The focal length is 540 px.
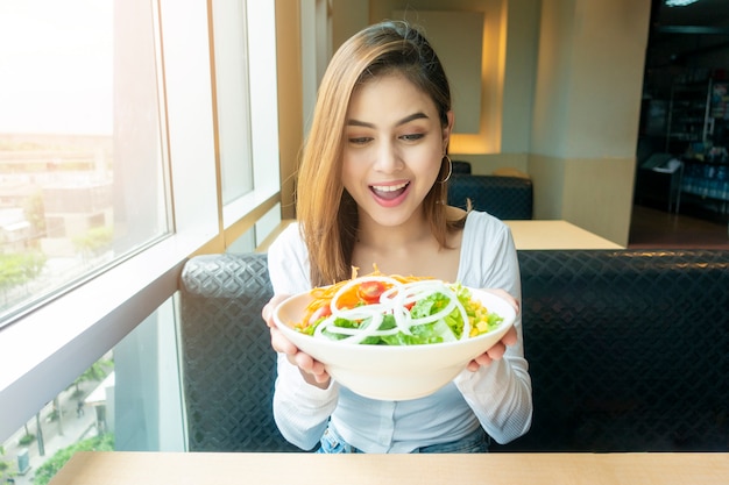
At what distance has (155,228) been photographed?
1.53 m

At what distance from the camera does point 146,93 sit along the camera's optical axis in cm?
145

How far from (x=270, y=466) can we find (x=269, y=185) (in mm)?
2380

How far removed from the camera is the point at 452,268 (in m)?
1.15

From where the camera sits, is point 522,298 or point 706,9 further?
point 706,9

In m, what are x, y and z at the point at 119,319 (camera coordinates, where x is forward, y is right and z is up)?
(0.94, -0.43, -0.13)

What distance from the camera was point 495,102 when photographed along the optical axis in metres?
6.96

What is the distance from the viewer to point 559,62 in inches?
211

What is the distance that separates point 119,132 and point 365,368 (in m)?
1.03

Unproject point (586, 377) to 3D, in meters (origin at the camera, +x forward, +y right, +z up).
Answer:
(1.31, 0.54, -0.33)

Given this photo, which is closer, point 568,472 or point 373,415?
point 568,472

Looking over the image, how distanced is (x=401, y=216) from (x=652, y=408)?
847 millimetres

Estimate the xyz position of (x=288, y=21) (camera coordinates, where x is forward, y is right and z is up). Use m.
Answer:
(2.98, -0.42, 1.22)

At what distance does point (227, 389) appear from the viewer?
129 cm

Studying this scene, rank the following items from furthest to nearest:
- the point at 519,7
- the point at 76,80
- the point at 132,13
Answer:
the point at 519,7 → the point at 132,13 → the point at 76,80

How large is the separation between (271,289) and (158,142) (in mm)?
596

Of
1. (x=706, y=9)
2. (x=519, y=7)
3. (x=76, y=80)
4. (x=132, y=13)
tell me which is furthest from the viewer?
(x=706, y=9)

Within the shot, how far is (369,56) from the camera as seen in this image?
976mm

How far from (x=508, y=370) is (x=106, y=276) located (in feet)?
2.76

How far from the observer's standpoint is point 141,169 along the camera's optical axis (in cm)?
143

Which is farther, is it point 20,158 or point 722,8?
point 722,8

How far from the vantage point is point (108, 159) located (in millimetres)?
1261

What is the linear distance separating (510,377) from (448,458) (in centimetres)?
22
